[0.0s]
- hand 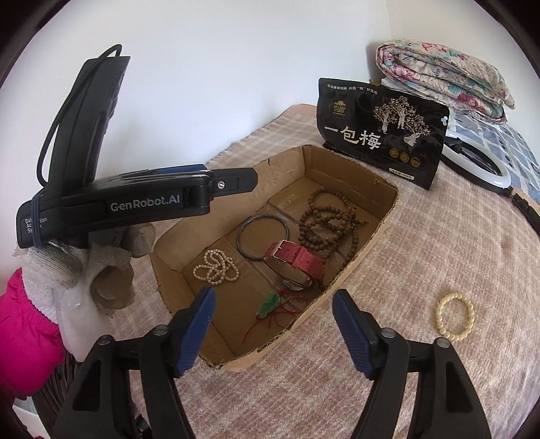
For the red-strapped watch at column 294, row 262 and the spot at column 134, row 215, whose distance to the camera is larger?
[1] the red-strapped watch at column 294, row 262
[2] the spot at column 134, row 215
[1]
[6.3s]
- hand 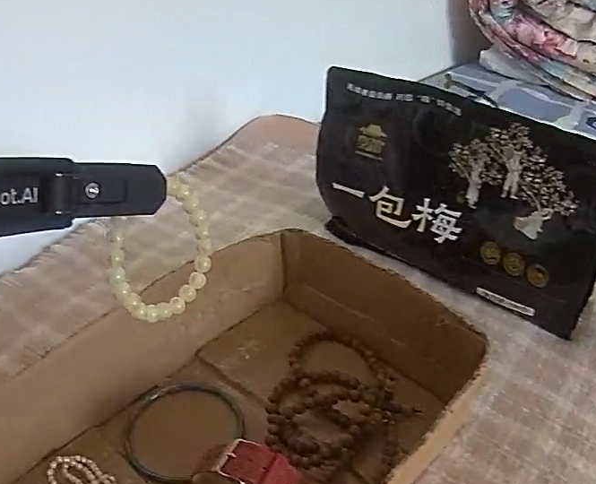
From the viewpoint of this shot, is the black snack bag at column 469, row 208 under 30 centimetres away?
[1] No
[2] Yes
[1]
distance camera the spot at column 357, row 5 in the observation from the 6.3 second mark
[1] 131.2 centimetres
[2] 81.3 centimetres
[2]
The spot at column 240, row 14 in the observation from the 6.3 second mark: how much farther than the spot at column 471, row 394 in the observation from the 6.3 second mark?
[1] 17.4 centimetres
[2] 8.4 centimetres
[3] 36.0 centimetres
[3]
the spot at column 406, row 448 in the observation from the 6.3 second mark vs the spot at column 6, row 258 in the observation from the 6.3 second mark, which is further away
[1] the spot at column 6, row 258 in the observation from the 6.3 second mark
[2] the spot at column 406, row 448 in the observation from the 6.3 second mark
[1]
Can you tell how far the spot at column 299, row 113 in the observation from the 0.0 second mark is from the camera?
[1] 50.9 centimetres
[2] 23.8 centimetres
[1]
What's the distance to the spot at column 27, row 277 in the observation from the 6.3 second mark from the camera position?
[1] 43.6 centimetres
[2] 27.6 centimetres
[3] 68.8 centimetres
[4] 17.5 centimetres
[1]
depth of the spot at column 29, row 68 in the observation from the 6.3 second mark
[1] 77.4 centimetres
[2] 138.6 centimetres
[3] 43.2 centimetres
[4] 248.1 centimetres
[3]
